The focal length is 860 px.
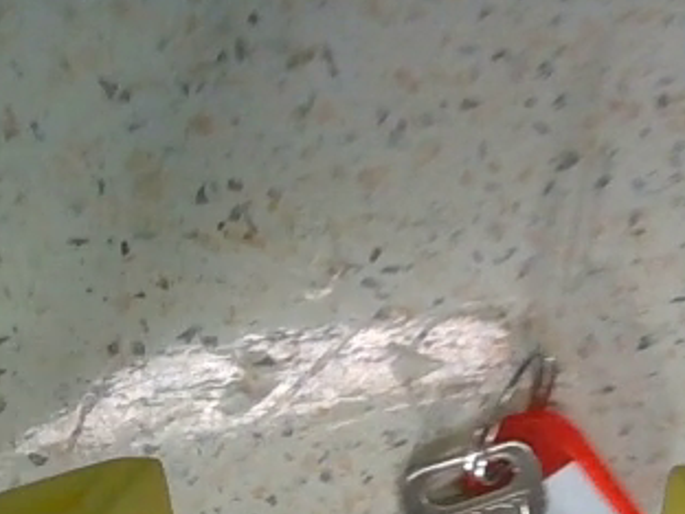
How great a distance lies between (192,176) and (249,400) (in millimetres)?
35

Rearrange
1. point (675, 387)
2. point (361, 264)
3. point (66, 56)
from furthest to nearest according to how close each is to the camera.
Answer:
point (675, 387) → point (361, 264) → point (66, 56)

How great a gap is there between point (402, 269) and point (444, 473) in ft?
0.120

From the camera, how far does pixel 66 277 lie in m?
0.114

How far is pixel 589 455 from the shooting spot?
149 mm

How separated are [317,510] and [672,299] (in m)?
0.072

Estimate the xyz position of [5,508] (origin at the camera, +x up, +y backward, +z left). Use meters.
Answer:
(-0.023, -0.082, 0.031)

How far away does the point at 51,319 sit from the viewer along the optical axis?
115mm

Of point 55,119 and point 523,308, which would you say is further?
point 523,308

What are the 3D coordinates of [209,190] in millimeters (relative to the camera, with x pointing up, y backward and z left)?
(9, -116, 18)

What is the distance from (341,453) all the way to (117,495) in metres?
0.057

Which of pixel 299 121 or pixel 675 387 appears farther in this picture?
pixel 675 387

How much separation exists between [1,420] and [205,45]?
2.20 inches

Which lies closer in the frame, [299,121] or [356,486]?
[299,121]

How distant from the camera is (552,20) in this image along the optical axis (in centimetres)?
12.6

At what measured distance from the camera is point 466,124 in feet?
0.414

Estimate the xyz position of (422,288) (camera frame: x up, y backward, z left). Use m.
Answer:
(-0.005, -0.132, -0.012)

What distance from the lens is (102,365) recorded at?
119 mm

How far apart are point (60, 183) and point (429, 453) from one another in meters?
0.072

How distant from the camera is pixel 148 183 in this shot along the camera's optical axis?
11.4 cm

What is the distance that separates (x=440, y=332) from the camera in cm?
13.5

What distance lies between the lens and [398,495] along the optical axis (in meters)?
0.142

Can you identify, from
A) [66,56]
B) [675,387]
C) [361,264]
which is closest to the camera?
[66,56]
